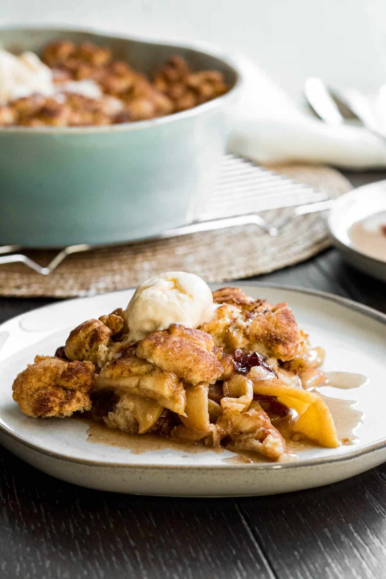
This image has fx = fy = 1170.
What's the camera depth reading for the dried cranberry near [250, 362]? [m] 0.633
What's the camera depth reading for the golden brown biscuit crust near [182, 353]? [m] 0.602
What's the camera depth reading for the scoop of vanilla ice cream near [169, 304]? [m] 0.624
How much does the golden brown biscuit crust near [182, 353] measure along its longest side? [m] 0.044
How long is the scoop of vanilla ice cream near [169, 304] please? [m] 0.048
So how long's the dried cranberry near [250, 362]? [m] 0.024
